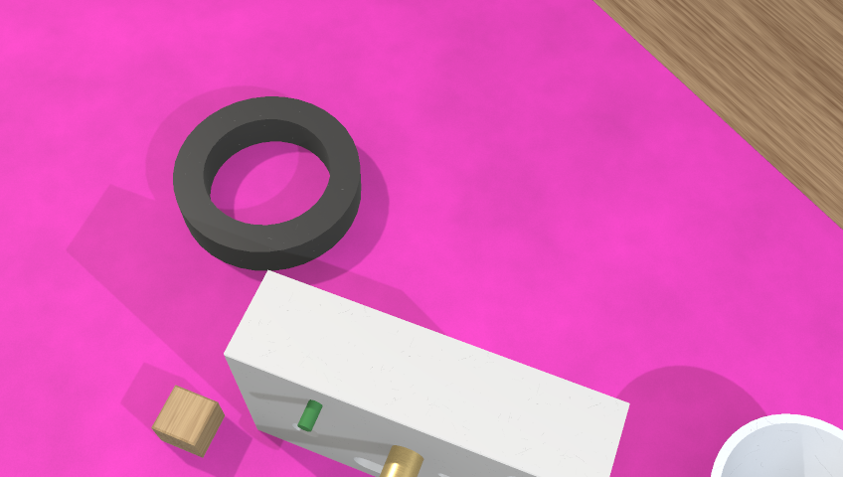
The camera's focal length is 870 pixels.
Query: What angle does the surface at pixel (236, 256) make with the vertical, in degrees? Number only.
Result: 0
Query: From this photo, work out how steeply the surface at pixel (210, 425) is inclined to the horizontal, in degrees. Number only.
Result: 89
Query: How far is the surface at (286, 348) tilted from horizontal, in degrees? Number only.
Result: 0
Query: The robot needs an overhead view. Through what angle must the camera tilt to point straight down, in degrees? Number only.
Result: 29
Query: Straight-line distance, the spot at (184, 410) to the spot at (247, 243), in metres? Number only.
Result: 0.102
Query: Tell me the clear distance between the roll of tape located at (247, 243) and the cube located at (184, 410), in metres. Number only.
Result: 0.084
